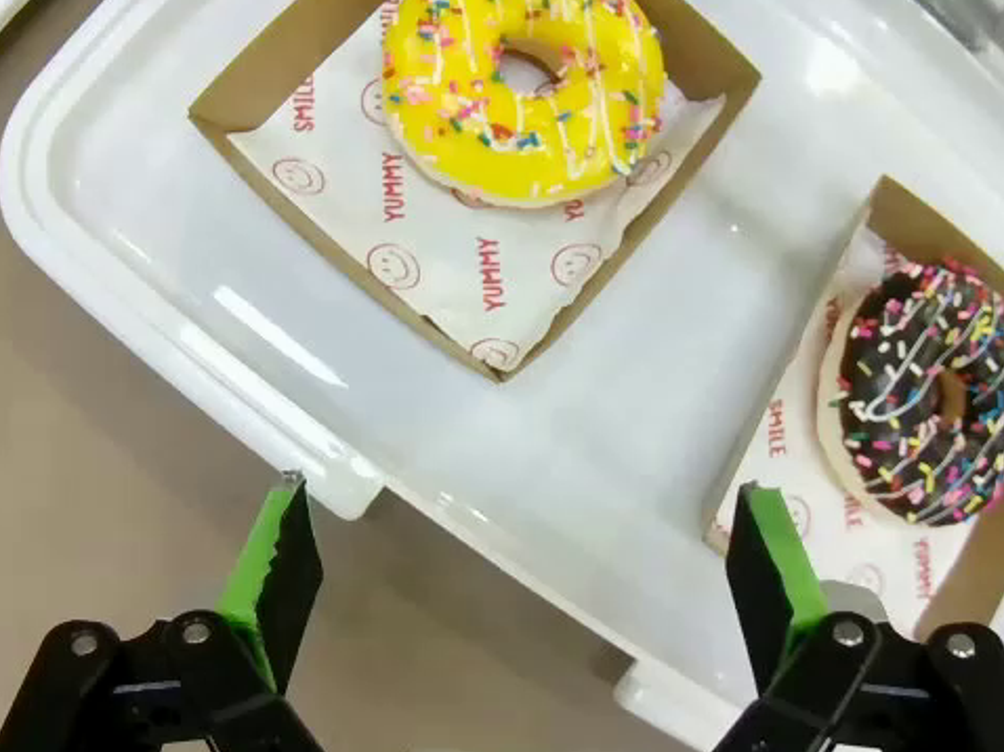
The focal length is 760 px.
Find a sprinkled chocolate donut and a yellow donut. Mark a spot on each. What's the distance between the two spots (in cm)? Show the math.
Sprinkled chocolate donut: pixel (929, 387), depth ≈ 22.5 cm
Yellow donut: pixel (513, 148), depth ≈ 22.7 cm
Offset across the image ≈ 16.0 cm
Depth offset = 22.7 − 22.5 = 0.2 cm
Total distance = √(offset across the image² + depth offset²) = √(16.0² + 0.2²) = 16.0 cm
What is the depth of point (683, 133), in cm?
25.6
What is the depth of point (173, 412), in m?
0.241
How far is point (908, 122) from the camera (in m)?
0.281
